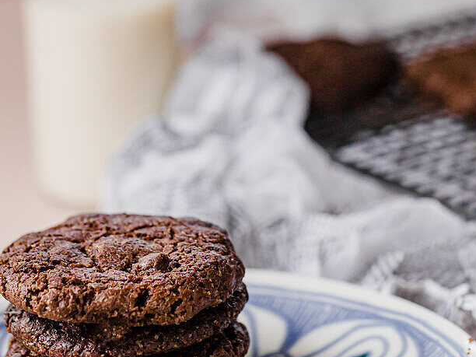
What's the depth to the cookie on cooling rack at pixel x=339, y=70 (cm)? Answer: 72.9
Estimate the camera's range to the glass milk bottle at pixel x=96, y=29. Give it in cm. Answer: 68.4
